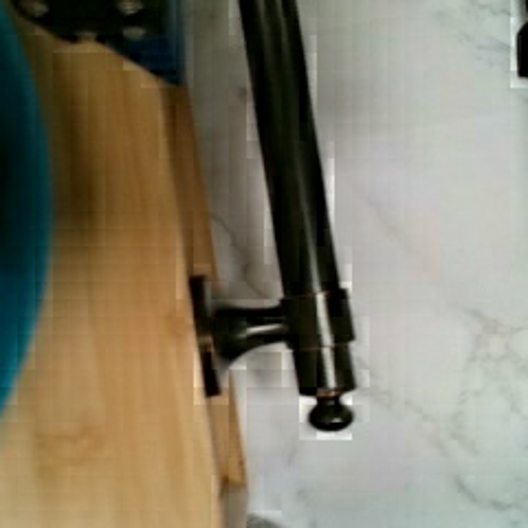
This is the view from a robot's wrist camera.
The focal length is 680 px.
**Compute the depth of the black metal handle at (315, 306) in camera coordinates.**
About 9.5 inches

